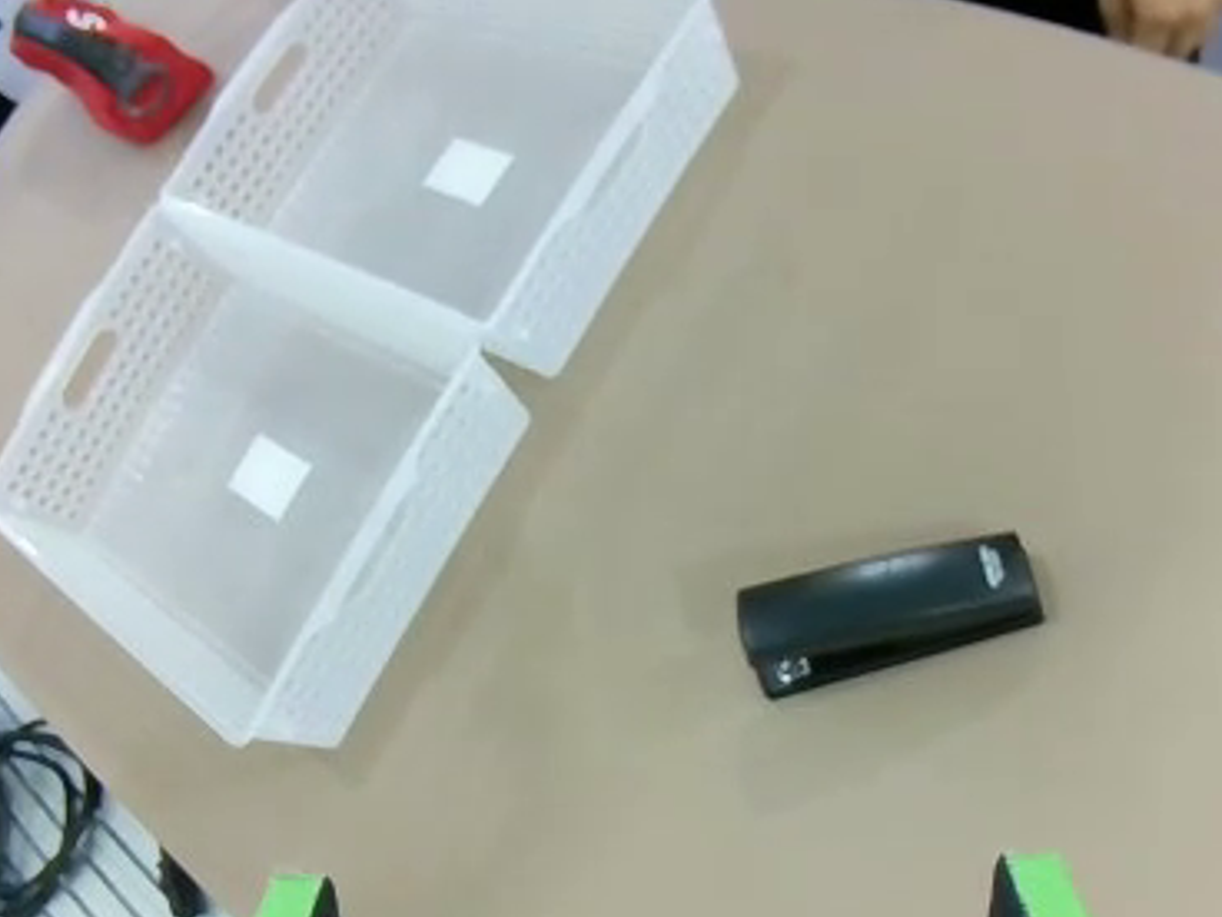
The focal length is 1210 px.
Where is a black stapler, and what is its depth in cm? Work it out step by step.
Position in the image: (828, 626)
Endpoints: (744, 647), (1034, 574)
Apparent size = sqrt((1034 - 744)**2 + (647 - 574)**2) = 299 px
Actual size ~ 11.5 cm
Depth = focal length * actual size / apparent size = 1210 * 11.5 / 299 = 46.5 cm
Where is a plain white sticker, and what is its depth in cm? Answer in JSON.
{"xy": [466, 171], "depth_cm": 66.7}
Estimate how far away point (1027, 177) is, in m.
0.530
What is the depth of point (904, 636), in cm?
45.6
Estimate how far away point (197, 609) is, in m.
0.643
